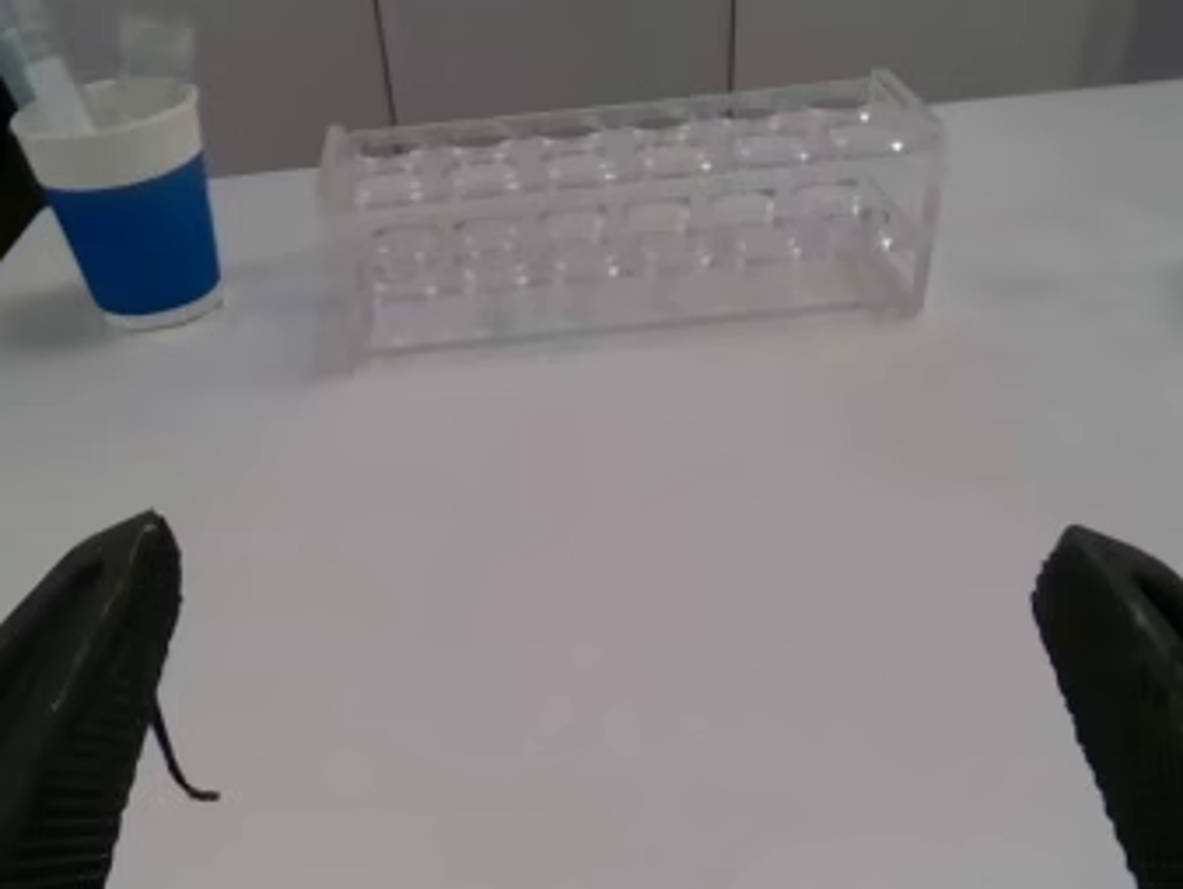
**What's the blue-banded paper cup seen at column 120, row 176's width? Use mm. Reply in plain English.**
The blue-banded paper cup seen at column 120, row 176 has a width of 64 millimeters.

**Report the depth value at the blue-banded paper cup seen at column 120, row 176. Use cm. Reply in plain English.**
The blue-banded paper cup seen at column 120, row 176 appears at a camera distance of 46.1 centimeters.

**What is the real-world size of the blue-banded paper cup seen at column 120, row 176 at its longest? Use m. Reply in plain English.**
Measured end to end, the blue-banded paper cup seen at column 120, row 176 is approximately 0.099 meters.

